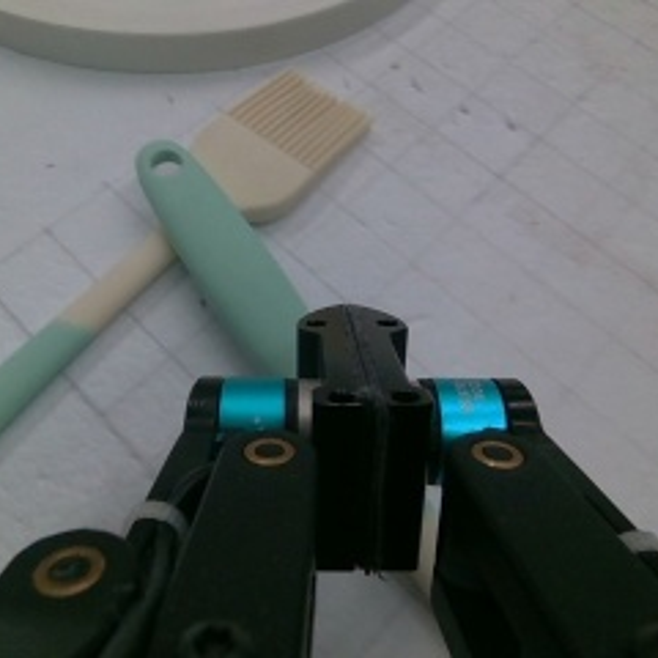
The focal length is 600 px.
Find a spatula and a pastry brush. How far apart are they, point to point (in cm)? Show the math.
Spatula: at (220, 259), depth ≈ 13.5 cm
Pastry brush: at (289, 135), depth ≈ 15.7 cm
Gap in the image plane ≈ 3.8 cm
Depth gap = 15.7 - 13.5 = 2.2 cm
Straight-line distance = √(gap in the image plane² + depth gap²) = √(3.8² + 2.2²) = 4.4 cm
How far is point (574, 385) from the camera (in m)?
0.137
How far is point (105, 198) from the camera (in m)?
0.153
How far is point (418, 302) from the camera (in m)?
0.144
